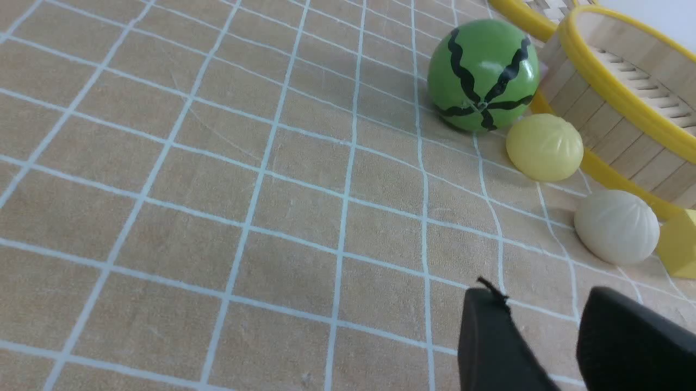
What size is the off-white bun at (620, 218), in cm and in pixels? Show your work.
Actual size: about 4.6 cm
Opposite edges: (598, 257), (634, 195)
Apparent size = sqrt((634 - 598)^2 + (257 - 195)^2) = 72 px
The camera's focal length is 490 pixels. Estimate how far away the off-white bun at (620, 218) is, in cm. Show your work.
Depth = focal length * actual size / apparent size = 490 * 4.6 / 72 = 31.3 cm
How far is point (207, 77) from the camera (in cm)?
29.8
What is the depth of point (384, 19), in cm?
44.2
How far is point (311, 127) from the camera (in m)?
0.303
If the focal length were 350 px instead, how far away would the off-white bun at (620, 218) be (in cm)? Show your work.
Depth = focal length * actual size / apparent size = 350 * 4.6 / 72 = 22.4 cm
